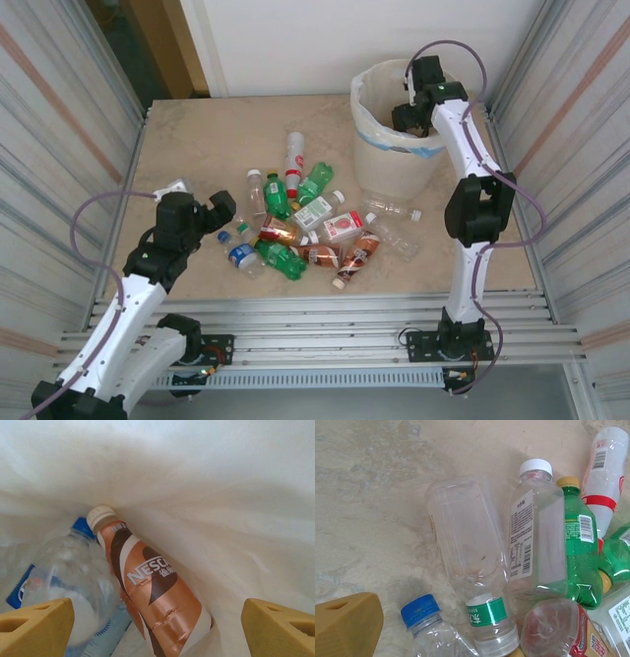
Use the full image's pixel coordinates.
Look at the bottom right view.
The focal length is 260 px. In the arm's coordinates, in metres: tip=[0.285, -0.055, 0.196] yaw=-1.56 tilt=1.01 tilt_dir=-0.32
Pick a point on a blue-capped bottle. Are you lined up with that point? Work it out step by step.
Blue-capped bottle: pixel (429, 632)
Where the gripper would land if lowered straight down: (424, 622)
Error right in the picture ≈ 0.005 m
Error up in the picture ≈ -0.008 m
Picture right, in the arm's axes = (cos(yaw), sin(yaw)) = (cos(-1.56), sin(-1.56)) = (0.011, -1.000)
Picture up, in the arm's axes = (-sin(yaw), cos(yaw)) = (1.000, 0.011)
Move = error right × picture right + error up × picture up = 0.005 × (0.011, -1.000) + (-0.008) × (1.000, 0.011) = (-0.008, -0.005) m
Goal = tip + move = (0.285, -0.055) + (-0.008, -0.005) = (0.277, -0.060) m
Length of the move = √((-0.008)² + (-0.005)²) = 0.009 m
Lined up (within 0.02 m)? 0.009 < 0.02, so yes
